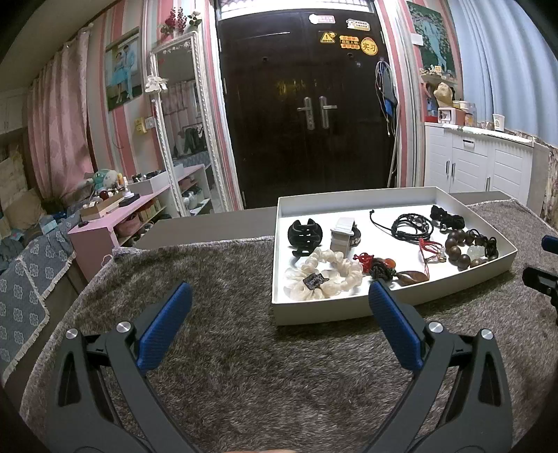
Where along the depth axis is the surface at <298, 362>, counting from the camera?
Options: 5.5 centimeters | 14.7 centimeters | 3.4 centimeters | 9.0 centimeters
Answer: 14.7 centimeters
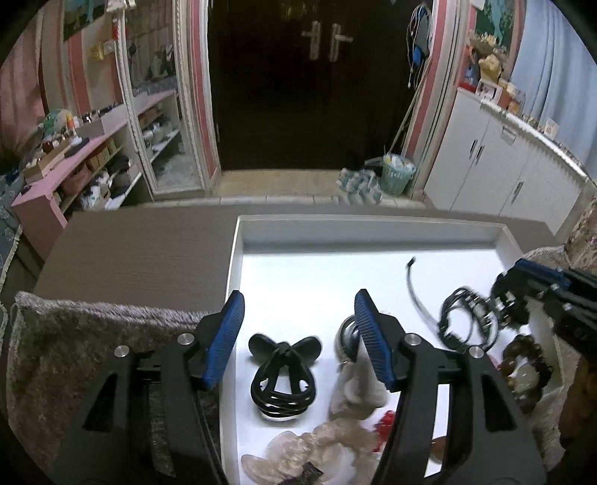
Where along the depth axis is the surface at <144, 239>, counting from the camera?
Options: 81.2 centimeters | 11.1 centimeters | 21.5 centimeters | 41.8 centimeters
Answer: 21.5 centimeters
